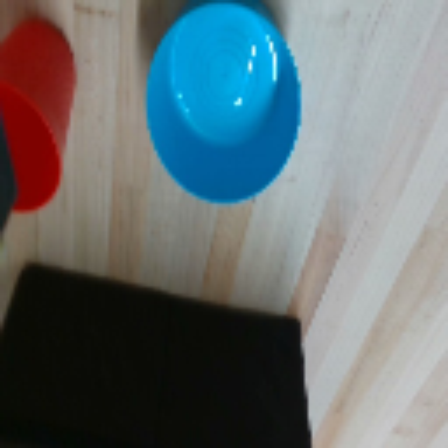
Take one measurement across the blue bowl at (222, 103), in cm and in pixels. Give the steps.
Real size ≈ 11.5 cm
Edges: (148, 103), (299, 103)
Size in the image = 299 − 148 = 151 px
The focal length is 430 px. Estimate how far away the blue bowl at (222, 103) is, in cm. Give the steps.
Distance = focal length × real size / size in the image = 430 × 11.5 / 151 = 32.7 cm
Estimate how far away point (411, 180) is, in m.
0.40
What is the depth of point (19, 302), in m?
0.43
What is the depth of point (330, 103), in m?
0.36
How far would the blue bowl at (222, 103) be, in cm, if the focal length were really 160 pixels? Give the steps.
Distance = focal length × real size / size in the image = 160 × 11.5 / 151 = 12.2 cm
